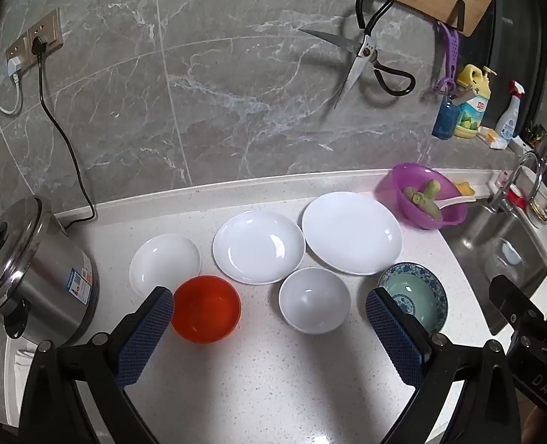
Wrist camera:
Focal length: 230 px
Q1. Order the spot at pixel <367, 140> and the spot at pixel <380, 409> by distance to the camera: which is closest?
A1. spot at pixel <380, 409>

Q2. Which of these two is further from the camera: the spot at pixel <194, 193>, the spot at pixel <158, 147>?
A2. spot at pixel <194, 193>

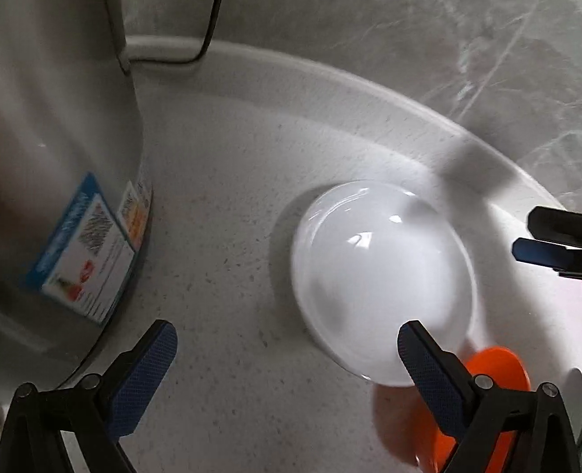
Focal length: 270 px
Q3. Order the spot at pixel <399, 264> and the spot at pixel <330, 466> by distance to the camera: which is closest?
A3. spot at pixel <330, 466>

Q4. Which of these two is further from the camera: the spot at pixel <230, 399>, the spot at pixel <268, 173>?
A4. spot at pixel <268, 173>

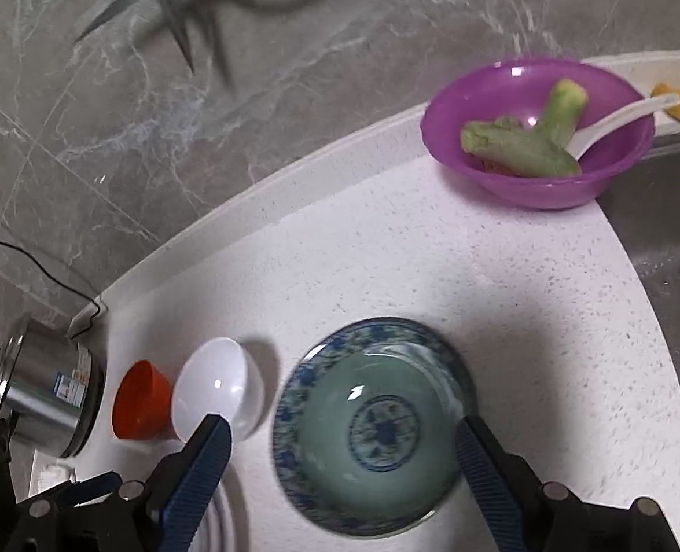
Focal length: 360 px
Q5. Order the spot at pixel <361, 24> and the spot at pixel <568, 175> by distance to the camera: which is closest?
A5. spot at pixel <568, 175>

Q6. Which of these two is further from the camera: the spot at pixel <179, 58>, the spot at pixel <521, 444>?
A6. spot at pixel <179, 58>

